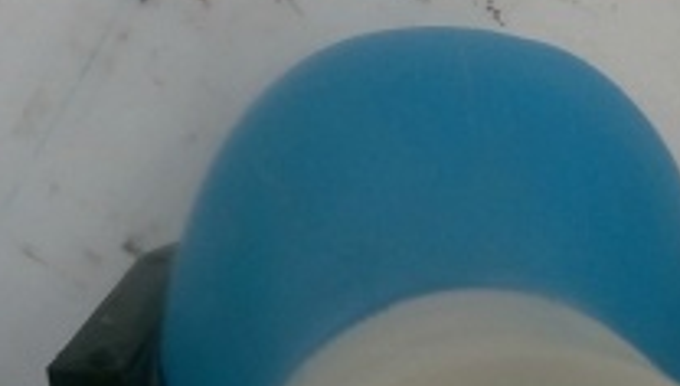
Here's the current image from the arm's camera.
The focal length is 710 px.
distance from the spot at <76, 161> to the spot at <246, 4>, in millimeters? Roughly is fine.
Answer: 71 mm
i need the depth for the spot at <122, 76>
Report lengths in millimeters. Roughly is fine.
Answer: 219 mm
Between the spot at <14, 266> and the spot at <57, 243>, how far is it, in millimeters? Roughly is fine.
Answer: 16 mm
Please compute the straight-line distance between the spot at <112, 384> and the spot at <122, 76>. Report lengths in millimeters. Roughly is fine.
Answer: 161 mm
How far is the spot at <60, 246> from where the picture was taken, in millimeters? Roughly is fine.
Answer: 225 mm
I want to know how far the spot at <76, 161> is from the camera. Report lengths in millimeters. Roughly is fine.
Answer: 222 mm
